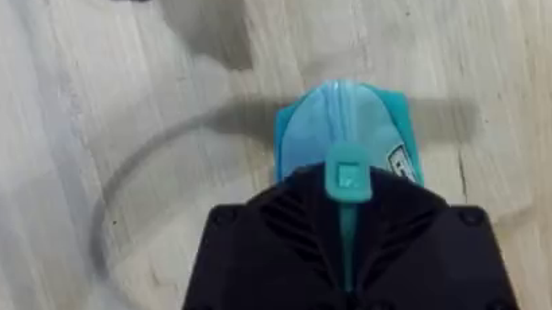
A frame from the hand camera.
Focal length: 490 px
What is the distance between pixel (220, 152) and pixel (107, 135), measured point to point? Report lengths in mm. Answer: 69
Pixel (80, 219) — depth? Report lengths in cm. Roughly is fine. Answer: 33
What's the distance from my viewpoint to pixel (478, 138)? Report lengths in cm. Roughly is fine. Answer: 31
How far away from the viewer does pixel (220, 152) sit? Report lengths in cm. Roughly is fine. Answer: 32
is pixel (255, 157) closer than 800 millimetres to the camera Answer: Yep.
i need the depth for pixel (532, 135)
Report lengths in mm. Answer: 310
